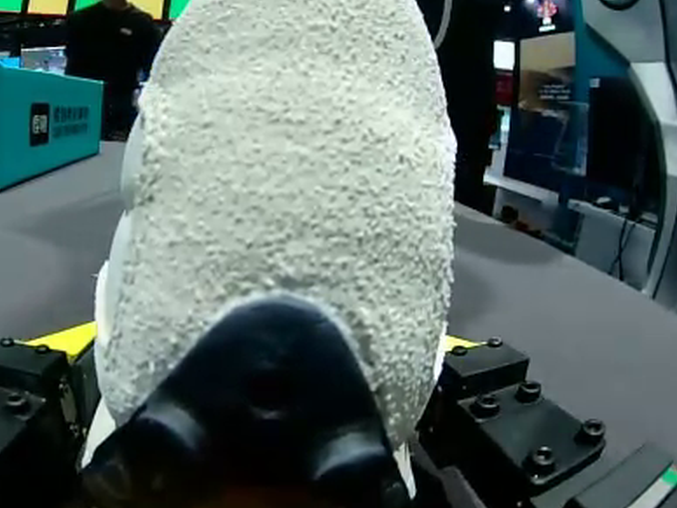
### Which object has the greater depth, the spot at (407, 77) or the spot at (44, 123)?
The spot at (44, 123)

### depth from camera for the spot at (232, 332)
Approximately 0.05 meters

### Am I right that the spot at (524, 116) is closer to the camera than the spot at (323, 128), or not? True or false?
False

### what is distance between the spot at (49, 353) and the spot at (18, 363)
Approximately 0.01 meters

